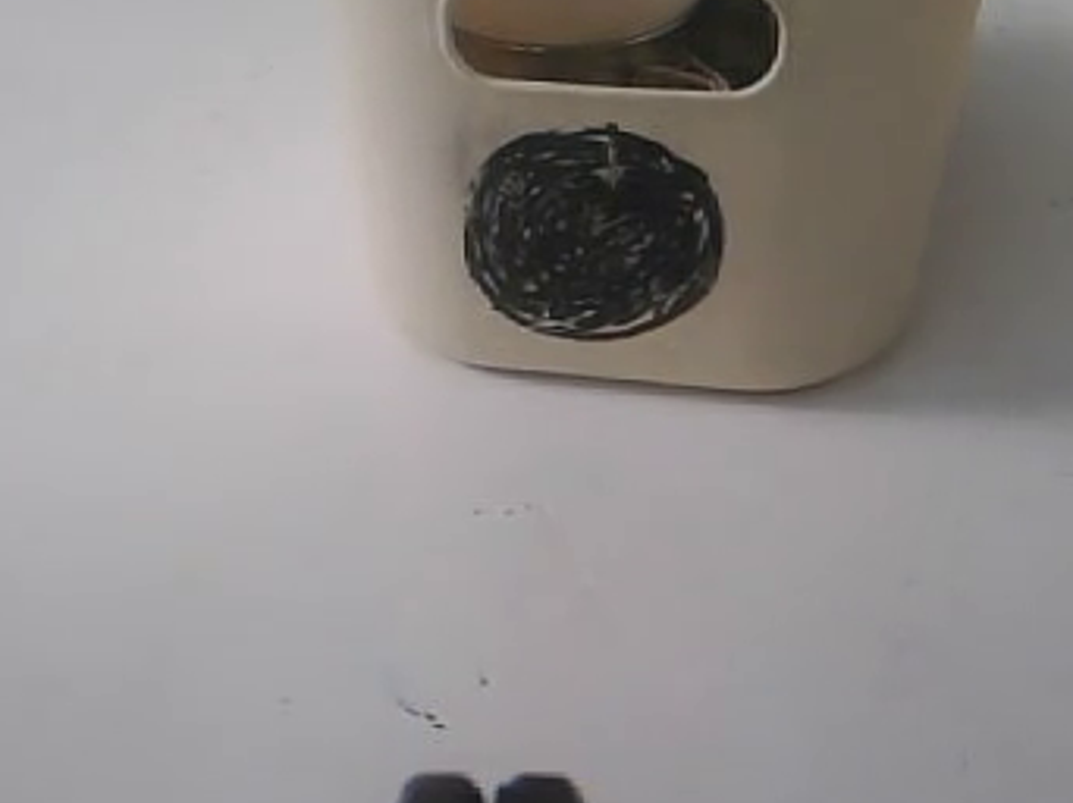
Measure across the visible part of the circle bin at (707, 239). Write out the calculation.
Physical size: about 15.0 cm
Edge pixels: (346, 92), (961, 92)
Size in pixels = 961 - 346 = 615 px
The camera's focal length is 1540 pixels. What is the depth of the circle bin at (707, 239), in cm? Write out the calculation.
Depth = focal length * physical size / size in pixels = 1540 * 15.0 / 615 = 37.6 cm
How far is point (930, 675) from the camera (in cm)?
33.8
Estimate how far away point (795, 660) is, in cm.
34.3
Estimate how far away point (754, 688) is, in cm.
33.6
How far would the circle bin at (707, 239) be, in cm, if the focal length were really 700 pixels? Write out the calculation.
Depth = focal length * physical size / size in pixels = 700 * 15.0 / 615 = 17.1 cm
